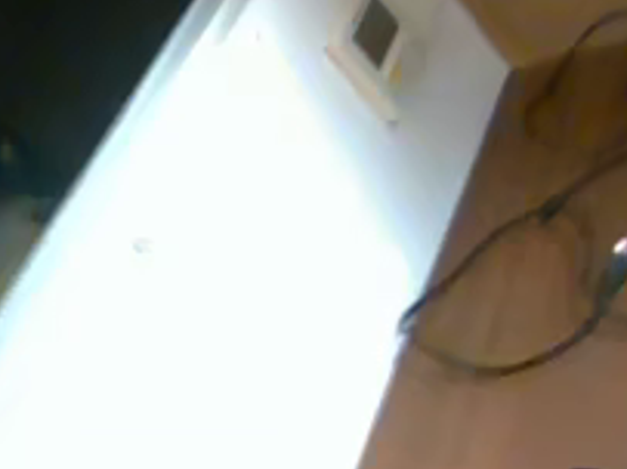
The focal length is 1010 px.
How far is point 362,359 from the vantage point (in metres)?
1.056

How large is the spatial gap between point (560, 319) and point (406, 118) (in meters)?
0.283

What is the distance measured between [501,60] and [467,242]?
0.289 m

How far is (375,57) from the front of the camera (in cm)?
111.9

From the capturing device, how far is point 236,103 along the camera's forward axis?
967mm

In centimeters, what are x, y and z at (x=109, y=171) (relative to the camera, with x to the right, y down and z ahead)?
(-18.1, -5.6, 88.1)

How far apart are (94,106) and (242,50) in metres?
0.166

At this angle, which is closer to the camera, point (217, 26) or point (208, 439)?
point (208, 439)

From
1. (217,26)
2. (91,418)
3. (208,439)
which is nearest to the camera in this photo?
(91,418)

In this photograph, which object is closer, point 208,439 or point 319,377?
point 208,439

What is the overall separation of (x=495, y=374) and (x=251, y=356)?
0.769ft

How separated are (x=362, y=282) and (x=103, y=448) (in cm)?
36.5

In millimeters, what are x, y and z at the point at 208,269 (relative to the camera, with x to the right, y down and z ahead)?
(-96, 32, 916)

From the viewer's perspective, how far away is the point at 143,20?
96.4 cm

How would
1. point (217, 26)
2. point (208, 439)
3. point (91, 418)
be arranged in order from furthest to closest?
point (217, 26), point (208, 439), point (91, 418)

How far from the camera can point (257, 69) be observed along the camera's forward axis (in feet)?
3.279

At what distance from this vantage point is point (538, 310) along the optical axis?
3.396 feet

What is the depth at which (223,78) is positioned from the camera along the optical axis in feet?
3.152

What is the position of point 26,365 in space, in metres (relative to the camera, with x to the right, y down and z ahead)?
(-0.222, 0.103, 0.764)

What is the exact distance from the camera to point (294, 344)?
0.987m

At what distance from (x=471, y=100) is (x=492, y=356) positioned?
0.364 metres

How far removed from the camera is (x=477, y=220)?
117.8cm
